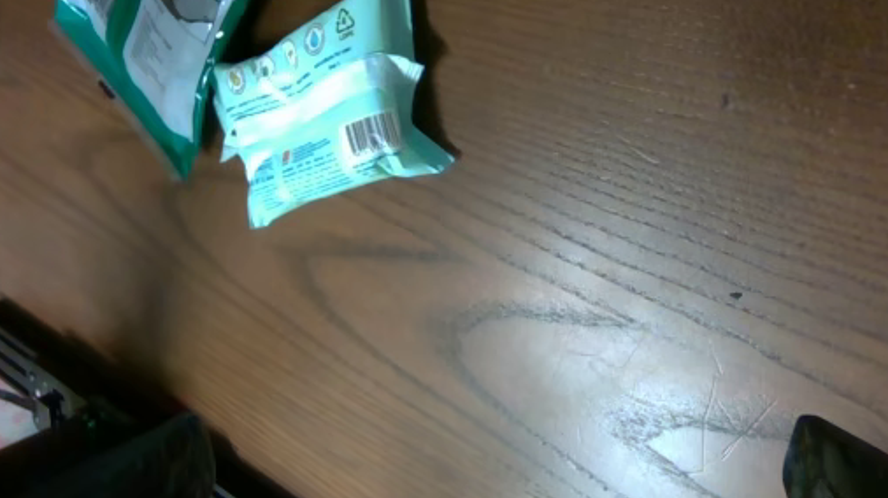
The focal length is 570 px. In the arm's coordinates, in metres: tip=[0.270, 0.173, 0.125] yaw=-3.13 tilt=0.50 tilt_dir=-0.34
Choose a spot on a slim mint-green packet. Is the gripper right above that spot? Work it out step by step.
Slim mint-green packet: pixel (323, 137)
Spot straight below the gripper: (661, 268)
Offset right in the picture ≈ -0.139 m
Offset up in the picture ≈ 0.045 m
Picture right, in the arm's axes = (cos(yaw), sin(yaw)) = (cos(-3.13), sin(-3.13)) = (-1.000, -0.012)
Picture up, in the arm's axes = (-sin(yaw), cos(yaw)) = (0.012, -1.000)
Move = offset right · picture right + offset up · picture up = -0.139 · (-1.000, -0.012) + 0.045 · (0.012, -1.000) = (0.140, -0.043) m
Goal = tip + move = (0.270, 0.173) + (0.140, -0.043) = (0.410, 0.130) m
Distance to move = √(0.140² + (-0.043)²) = 0.146 m
Lined up (within 0.02 m)? 0.146 ≥ 0.02, so no
